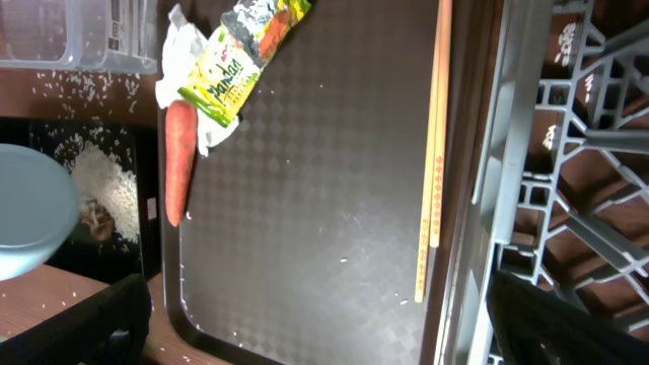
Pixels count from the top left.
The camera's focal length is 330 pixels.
> Which side of the carrot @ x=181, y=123 do I nudge, left or right, so it ends up closer to the middle of the image?
Left.
> If the carrot were pushed farther away from the gripper in the camera view, which side of the gripper would it end up on, left or right?
Left.
